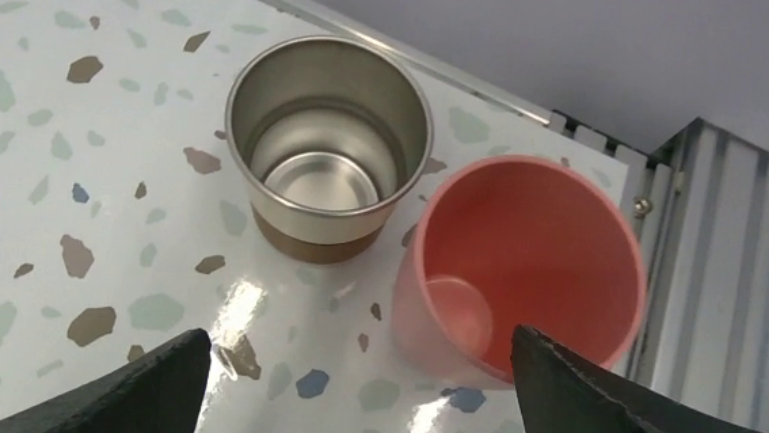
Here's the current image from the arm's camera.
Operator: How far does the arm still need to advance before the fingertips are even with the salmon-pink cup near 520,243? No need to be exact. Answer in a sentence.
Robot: The gripper's remaining advance to be level with the salmon-pink cup near 520,243 is 0.07 m.
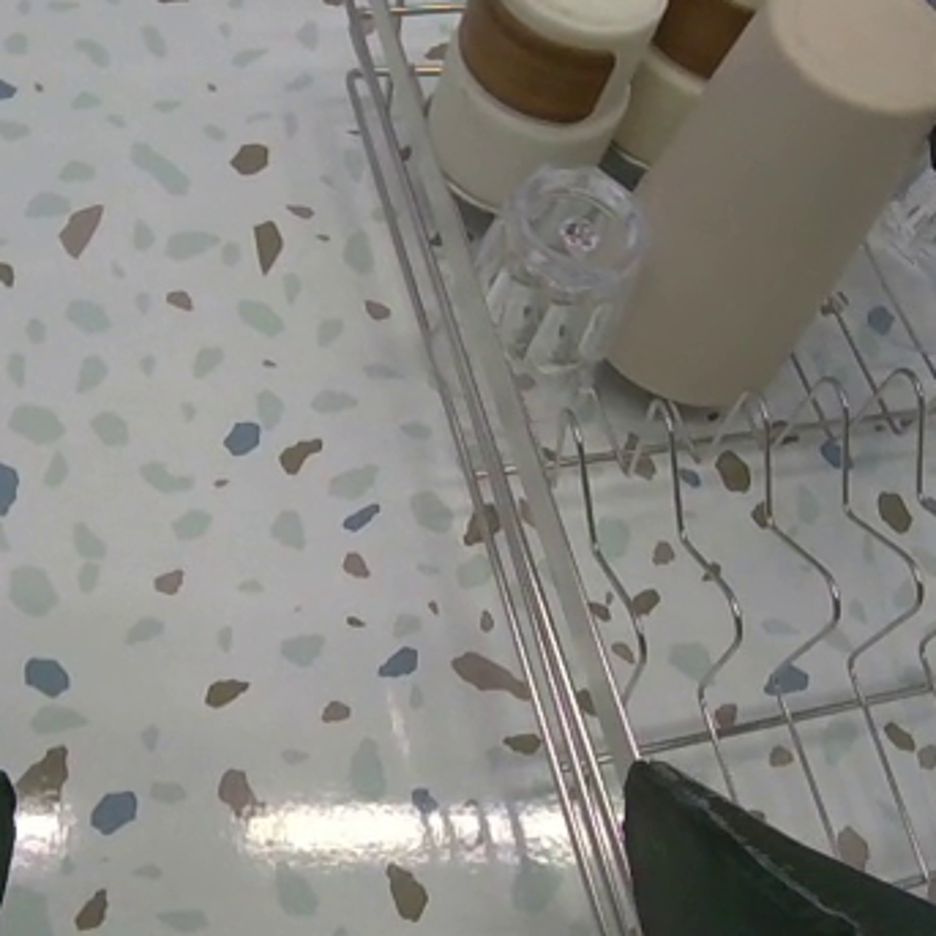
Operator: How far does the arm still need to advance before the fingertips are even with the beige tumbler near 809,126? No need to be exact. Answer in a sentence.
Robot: The gripper's remaining advance to be level with the beige tumbler near 809,126 is 0.22 m.
